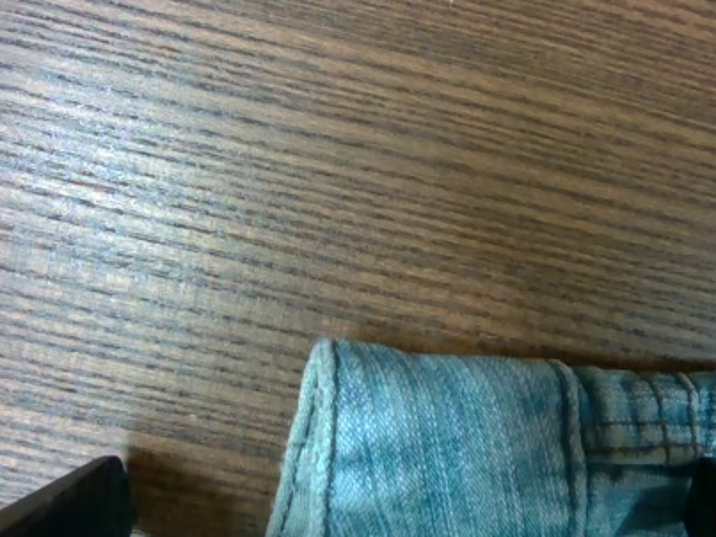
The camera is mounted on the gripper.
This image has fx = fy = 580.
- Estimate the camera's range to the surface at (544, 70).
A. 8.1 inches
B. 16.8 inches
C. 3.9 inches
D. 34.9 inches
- C
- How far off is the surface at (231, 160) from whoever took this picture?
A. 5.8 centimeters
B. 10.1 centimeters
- B
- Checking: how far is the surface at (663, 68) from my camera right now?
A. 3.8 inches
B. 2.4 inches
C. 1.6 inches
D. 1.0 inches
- A
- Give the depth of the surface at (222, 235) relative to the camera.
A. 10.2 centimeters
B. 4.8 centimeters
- A
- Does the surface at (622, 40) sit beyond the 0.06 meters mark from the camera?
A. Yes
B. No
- A
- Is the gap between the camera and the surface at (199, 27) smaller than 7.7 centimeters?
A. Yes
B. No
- B
